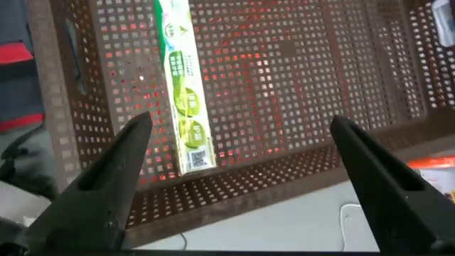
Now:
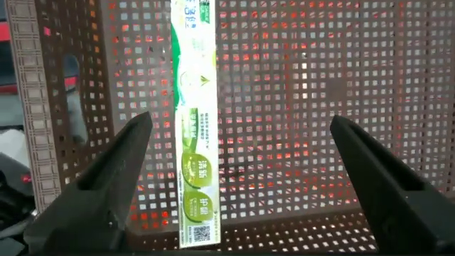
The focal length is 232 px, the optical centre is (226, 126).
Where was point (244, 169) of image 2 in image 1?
[225, 119]
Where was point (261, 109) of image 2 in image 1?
[231, 67]
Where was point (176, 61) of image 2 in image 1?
[160, 18]
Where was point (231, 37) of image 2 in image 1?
[198, 13]
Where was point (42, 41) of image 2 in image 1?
out of view
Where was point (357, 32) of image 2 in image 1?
[293, 6]
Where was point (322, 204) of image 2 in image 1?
[297, 144]
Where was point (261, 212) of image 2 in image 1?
[246, 156]
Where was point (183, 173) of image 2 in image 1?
[176, 105]
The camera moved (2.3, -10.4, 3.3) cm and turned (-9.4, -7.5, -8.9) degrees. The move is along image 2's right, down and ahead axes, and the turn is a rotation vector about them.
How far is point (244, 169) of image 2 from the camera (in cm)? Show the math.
In image 1: (225, 119)
Lens distortion: small
With the camera's turn undone = (225, 119) rotated by (9.4, 7.5, 8.9) degrees = (260, 83)
Disparity in y = 83 - 169 = -86 px
Pixels from centre = 83 - 126 = -43 px
Depth = (focal length * move down - pixels from centre * move ahead) / disparity = (232 * (-10.4) - (-43) * 3.3) / (-86) = (-2412.8 - (-141.9)) / (-86) = -2270.9 / (-86) = 26.4 cm
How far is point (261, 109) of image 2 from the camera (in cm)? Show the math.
In image 1: (231, 67)
Lens distortion: small
With the camera's turn undone = (231, 67) rotated by (9.4, 7.5, 8.9) degrees = (276, 27)
Disparity in y = 27 - 109 = -82 px
Pixels from centre = 27 - 126 = -99 px
Depth = (focal length * move down - pixels from centre * move ahead) / disparity = (232 * (-10.4) - (-99) * 3.3) / (-82) = (-2412.8 - (-326.7)) / (-82) = -2086.1 / (-82) = 25.4 cm
